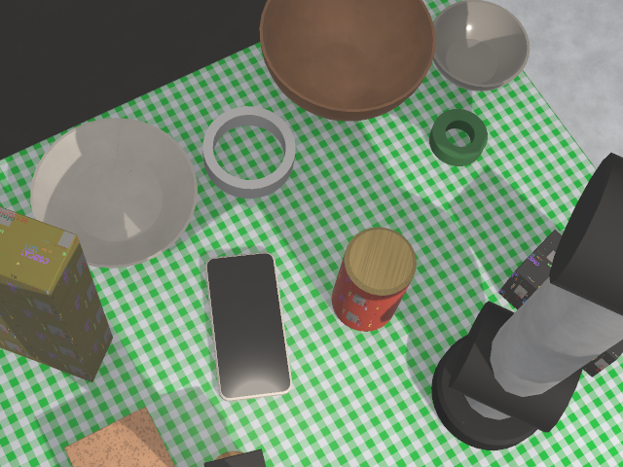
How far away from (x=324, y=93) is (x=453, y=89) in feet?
0.477

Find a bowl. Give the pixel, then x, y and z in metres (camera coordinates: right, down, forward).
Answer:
(479,45), at (0.191, -0.214, 1.149)

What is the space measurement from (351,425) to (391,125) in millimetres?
334

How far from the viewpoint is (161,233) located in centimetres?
102.4

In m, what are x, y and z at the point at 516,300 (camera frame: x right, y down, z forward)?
(0.207, 0.067, 1.022)

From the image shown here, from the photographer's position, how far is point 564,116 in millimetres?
2103

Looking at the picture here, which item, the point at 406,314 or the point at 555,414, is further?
the point at 406,314

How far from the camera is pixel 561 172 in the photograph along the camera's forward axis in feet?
3.613

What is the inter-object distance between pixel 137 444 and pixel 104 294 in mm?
162

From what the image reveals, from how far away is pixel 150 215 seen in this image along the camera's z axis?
1.038 meters

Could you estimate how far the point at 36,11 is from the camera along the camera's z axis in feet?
4.518

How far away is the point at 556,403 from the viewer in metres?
0.858

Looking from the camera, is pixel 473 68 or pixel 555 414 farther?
pixel 473 68

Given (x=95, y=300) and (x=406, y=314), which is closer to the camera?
(x=95, y=300)

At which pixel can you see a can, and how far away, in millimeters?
[373,278], 906 millimeters

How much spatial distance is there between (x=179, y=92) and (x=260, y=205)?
0.159 metres

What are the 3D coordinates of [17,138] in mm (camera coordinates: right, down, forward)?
(-473, -153, 1628)

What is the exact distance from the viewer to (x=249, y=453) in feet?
2.952

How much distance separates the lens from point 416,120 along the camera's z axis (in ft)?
3.645
